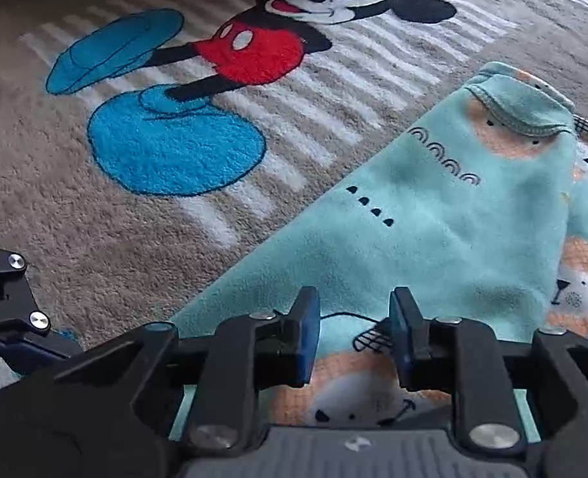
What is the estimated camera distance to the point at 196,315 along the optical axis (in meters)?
0.159

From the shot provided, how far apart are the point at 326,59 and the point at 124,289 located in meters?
0.201

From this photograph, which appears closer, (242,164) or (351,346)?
(351,346)

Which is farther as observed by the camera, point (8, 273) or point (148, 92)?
point (148, 92)

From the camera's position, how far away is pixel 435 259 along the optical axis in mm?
185

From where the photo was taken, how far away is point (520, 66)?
31.4cm

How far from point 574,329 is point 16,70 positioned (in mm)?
385

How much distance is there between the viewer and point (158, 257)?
0.207 metres

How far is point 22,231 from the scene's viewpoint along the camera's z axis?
0.700 feet

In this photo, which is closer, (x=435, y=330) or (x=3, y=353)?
(x=435, y=330)

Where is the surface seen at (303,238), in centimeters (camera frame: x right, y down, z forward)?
(0.4, 0.0, 19.0)

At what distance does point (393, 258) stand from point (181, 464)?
0.143 m

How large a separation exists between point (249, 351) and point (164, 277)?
12.4cm

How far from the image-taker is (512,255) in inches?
7.05

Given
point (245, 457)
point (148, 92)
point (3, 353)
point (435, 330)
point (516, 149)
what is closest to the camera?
point (245, 457)

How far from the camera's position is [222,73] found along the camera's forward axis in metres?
0.291

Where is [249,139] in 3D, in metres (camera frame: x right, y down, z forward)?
(-0.025, -0.053, 0.254)

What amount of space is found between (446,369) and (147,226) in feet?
0.535

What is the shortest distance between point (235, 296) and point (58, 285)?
8.9cm

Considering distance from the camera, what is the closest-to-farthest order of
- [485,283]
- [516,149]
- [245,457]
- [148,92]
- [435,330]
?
[245,457] < [435,330] < [485,283] < [516,149] < [148,92]

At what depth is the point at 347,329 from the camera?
0.161m

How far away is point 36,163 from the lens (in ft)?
0.789

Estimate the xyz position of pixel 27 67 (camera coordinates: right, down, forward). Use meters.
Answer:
(-0.205, -0.120, 0.302)
